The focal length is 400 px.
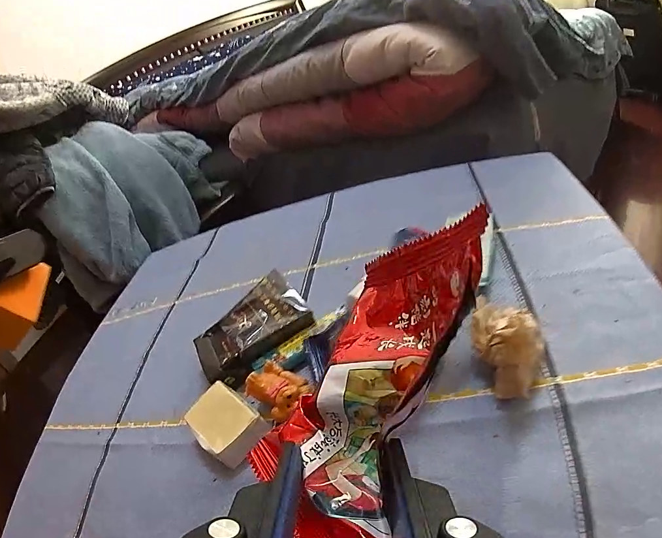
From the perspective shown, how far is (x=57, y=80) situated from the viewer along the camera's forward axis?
653mm

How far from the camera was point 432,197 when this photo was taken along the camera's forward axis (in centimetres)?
39.6

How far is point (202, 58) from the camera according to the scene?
1939 millimetres

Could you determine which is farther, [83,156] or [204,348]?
[83,156]

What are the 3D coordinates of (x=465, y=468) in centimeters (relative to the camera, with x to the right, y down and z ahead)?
(6.6, 9.4, 16.8)

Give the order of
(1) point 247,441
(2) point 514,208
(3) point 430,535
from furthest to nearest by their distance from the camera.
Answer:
(2) point 514,208
(1) point 247,441
(3) point 430,535

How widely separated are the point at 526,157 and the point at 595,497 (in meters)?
0.382

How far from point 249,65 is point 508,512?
0.809 m

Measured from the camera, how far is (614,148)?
138.2 centimetres

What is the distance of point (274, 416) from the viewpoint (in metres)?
0.228

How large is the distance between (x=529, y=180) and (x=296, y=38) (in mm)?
475

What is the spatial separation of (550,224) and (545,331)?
12.4cm

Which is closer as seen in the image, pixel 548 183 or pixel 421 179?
pixel 548 183

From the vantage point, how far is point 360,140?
2.038 ft

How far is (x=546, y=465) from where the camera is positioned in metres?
0.153

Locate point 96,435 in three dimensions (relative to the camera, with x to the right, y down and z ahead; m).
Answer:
(-0.211, 0.136, 0.288)

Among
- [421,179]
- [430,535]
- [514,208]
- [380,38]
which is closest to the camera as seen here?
[430,535]

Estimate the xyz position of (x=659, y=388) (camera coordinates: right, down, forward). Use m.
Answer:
(0.178, 0.053, 0.156)

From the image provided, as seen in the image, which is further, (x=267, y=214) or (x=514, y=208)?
(x=267, y=214)

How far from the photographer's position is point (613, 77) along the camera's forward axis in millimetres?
1156

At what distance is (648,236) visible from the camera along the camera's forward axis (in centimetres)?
92.8

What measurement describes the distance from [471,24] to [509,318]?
42.1 cm

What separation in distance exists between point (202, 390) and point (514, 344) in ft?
0.730
